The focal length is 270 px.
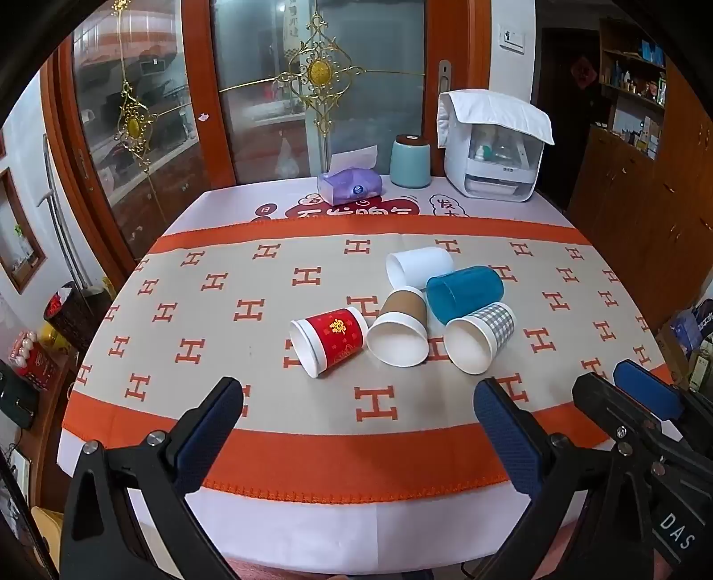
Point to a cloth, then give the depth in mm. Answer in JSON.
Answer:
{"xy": [496, 111], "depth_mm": 466}

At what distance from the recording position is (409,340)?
1.006ft

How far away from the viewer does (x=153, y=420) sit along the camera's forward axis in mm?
268

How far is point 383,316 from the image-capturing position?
11.88 inches

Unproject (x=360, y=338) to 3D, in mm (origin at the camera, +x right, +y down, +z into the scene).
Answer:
(6, 41, 315)

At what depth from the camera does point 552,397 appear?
279 mm

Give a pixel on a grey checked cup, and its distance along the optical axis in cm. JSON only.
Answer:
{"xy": [480, 336], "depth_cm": 29.2}

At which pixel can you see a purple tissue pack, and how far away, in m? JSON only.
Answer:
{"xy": [350, 185], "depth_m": 0.599}

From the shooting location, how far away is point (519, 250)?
1.619ft

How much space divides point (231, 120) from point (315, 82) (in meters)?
0.279

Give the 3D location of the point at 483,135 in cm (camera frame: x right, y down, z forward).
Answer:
(32.0, -41.5, 53.4)

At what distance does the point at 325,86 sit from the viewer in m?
0.586

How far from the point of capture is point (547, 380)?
0.975ft

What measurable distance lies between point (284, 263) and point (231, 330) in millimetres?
159

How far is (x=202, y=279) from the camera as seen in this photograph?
17.81 inches

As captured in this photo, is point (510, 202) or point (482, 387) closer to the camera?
point (482, 387)

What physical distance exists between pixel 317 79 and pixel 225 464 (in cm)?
85.8

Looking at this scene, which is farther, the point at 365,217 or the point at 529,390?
the point at 365,217

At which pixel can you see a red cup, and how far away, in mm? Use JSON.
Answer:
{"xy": [331, 341], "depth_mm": 293}

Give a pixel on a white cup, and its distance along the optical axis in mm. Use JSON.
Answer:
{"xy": [418, 266], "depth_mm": 379}

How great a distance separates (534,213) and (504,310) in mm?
503

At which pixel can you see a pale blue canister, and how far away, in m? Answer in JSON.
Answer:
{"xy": [410, 160], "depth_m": 0.628}
